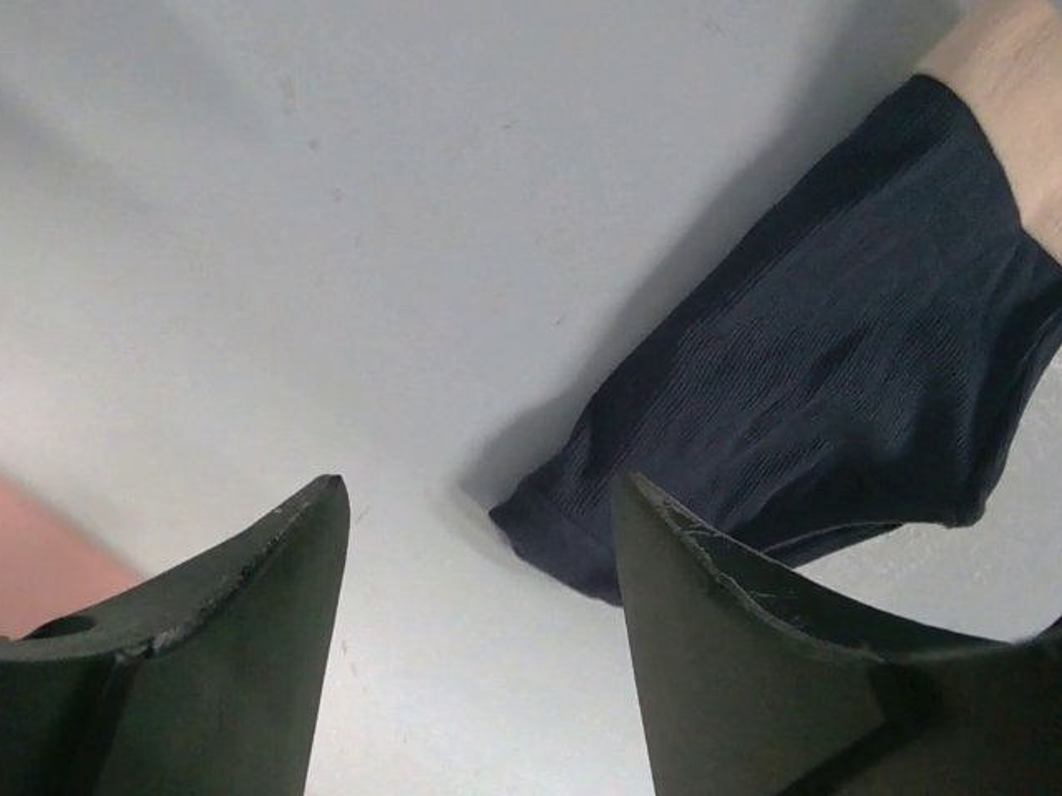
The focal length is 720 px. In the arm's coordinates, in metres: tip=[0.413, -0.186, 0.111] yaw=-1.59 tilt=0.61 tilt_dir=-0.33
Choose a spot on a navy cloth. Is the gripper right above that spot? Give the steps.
Navy cloth: pixel (813, 402)
Where the gripper would land: (420, 373)
Offset right in the image ≈ 0.146 m
Offset up in the image ≈ -0.018 m
Image right, in the arm's axes = (cos(yaw), sin(yaw)) = (cos(-1.59), sin(-1.59)) = (-0.019, -1.000)
Image up, in the arm's axes = (-sin(yaw), cos(yaw)) = (1.000, -0.019)
Move = offset right × image right + offset up × image up = 0.146 × (-0.019, -1.000) + (-0.018) × (1.000, -0.019) = (-0.021, -0.146) m
Target = tip + move = (0.413, -0.186) + (-0.021, -0.146) = (0.392, -0.332) m
Distance to move = √((-0.021)² + (-0.146)²) = 0.148 m
Lined up (within 0.02 m)? 0.148 ≥ 0.02, so no
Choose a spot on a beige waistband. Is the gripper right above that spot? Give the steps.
Beige waistband: pixel (1009, 58)
Where the gripper would land: (420, 373)
Offset right in the image ≈ 0.191 m
Offset up in the image ≈ 0.099 m
Image right, in the arm's axes = (cos(yaw), sin(yaw)) = (cos(-1.59), sin(-1.59)) = (-0.019, -1.000)
Image up, in the arm's axes = (-sin(yaw), cos(yaw)) = (1.000, -0.019)
Move = offset right × image right + offset up × image up = 0.191 × (-0.019, -1.000) + 0.099 × (1.000, -0.019) = (0.095, -0.193) m
Target = tip + move = (0.413, -0.186) + (0.095, -0.193) = (0.508, -0.379) m
Distance to move = √(0.095² + (-0.193)²) = 0.215 m
Lined up (within 0.02 m)? 0.215 ≥ 0.02, so no
